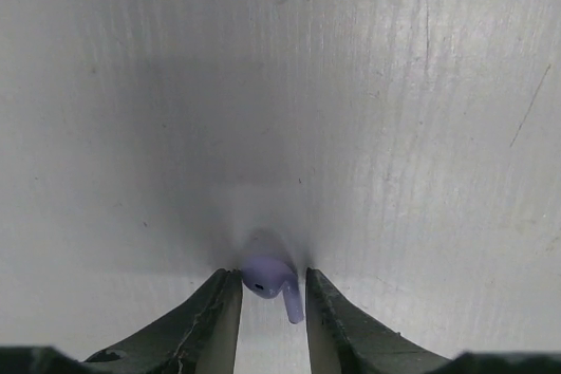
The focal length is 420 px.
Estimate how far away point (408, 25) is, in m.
0.109
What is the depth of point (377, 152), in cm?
12.7
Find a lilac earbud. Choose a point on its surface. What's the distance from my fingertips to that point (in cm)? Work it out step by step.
Where the fingertips would meet: at (270, 277), depth: about 14.9 cm
Lilac earbud: at (267, 276), depth: about 14.9 cm
Forward = object depth - fingertip depth = 14.9 - 14.9 = 0.0 cm
Right of the fingertips: about -0.1 cm
Down from the fingertips: about 0.0 cm
Straight-line distance = sqrt(forward^2 + right^2 + down^2) = sqrt(0.0^2 + (-0.1)^2 + 0.0^2) = 0.1 cm
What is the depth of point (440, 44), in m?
0.111
